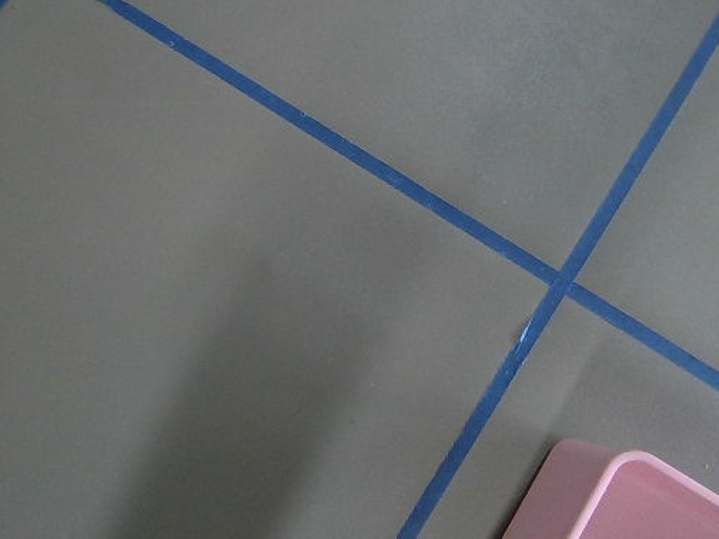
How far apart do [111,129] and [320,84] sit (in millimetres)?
135

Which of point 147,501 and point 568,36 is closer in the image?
point 147,501

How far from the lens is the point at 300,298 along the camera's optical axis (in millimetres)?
404

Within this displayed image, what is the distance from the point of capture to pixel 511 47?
0.42 metres

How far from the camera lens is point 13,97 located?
1.361 feet

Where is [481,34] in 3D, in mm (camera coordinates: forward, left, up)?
(419, -78, 151)

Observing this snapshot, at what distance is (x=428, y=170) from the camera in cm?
41.1

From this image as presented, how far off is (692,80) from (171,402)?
381 mm

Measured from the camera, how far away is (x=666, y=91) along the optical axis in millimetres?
416

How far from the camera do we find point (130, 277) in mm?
405

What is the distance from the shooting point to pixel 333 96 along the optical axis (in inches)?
16.36

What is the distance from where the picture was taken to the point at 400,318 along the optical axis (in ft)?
1.32

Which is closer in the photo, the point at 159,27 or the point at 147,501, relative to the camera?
the point at 147,501

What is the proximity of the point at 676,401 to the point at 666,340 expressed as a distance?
3.6cm

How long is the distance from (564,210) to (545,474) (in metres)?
0.16

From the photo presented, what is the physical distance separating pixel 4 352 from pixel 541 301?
12.88 inches

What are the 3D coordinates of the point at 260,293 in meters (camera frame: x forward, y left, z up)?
(0.404, 0.061, -0.014)

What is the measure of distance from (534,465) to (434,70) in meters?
0.25

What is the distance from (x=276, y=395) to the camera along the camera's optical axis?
399 millimetres

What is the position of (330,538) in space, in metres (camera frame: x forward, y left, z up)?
(0.391, 0.017, -0.157)
